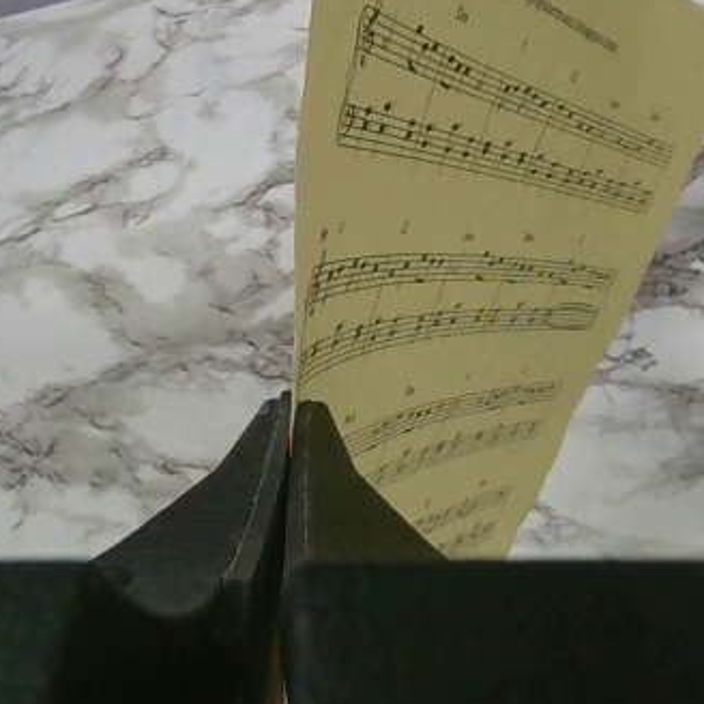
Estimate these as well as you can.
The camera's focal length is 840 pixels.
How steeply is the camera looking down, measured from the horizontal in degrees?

63 deg

